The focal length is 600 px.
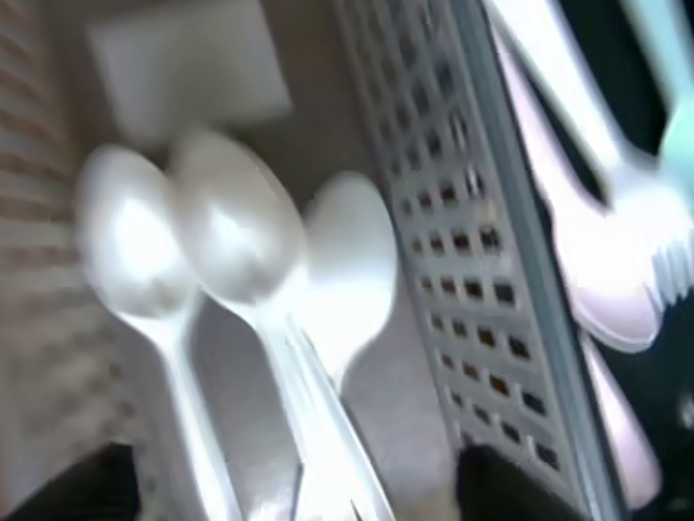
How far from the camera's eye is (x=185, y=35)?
20.7 centimetres

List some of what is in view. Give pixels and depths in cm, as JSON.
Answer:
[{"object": "small white block", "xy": [185, 53], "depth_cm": 20.7}, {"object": "white container", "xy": [431, 211], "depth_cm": 17.8}]

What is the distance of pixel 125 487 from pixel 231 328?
0.407ft

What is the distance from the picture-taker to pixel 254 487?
213mm

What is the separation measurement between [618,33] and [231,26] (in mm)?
139

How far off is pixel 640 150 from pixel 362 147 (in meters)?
0.100

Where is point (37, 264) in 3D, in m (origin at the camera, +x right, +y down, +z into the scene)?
(-0.085, 0.001, 0.155)

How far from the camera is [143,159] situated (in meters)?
0.198

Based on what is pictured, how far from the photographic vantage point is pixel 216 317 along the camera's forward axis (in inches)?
8.27

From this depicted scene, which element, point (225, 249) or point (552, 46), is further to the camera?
point (552, 46)

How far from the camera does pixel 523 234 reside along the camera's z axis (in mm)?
132

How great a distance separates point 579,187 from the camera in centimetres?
21.9

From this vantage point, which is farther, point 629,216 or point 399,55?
point 629,216

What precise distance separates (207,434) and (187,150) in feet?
0.332

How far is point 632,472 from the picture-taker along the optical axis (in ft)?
0.724

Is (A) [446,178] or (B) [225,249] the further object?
(B) [225,249]

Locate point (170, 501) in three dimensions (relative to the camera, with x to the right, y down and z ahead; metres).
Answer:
(-0.064, 0.088, 0.209)

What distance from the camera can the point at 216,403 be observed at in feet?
0.692
